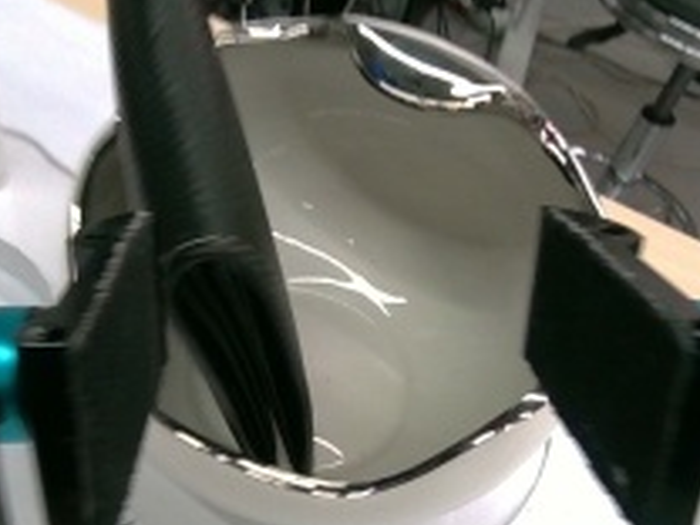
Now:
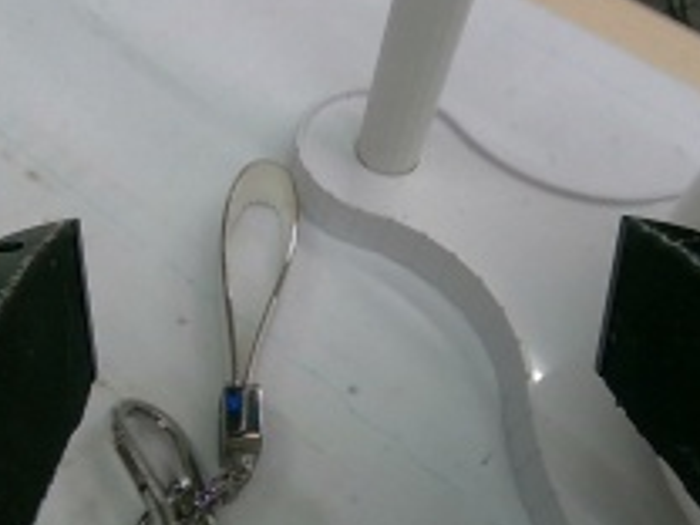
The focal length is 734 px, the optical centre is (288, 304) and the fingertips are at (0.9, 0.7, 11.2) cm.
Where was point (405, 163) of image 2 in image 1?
out of view
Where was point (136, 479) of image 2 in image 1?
out of view
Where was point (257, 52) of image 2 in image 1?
out of view
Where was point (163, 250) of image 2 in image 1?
out of view
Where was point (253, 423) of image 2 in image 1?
out of view
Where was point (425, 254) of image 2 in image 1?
[1, 251]
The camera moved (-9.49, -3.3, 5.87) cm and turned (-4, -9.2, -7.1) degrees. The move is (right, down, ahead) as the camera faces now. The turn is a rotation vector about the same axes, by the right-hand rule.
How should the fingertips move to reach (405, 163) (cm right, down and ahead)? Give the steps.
In image 1: out of view, so can't triangulate
Estimated depth ≈ 21.9 cm
Right of the camera = (x - centre x) · depth / focal length = (405 - 288) · 21.9 / 734 = 3.5 cm
Down from the camera = (y - centre y) · depth / focal length = (163 - 304) · 21.9 / 734 = -4.2 cm
From the fingertips = (right, down, depth) - fingertips = (3.5, -4.2, 21.9) - (0.9, 0.7, 11.2) = (2.6, -4.9, 10.7) cm
Between the fingers? no
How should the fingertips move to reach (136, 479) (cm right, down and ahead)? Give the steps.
In image 1: out of view, so can't triangulate
Estimated depth ≈ 16.5 cm
Right of the camera = (x - centre x) · depth / focal length = (136 - 288) · 16.5 / 734 = -3.4 cm
Down from the camera = (y - centre y) · depth / focal length = (479 - 304) · 16.5 / 734 = 3.9 cm
From the fingertips = (right, down, depth) - fingertips = (-3.4, 3.9, 16.5) - (0.9, 0.7, 11.2) = (-4.3, 3.2, 5.3) cm
Between the fingers? no
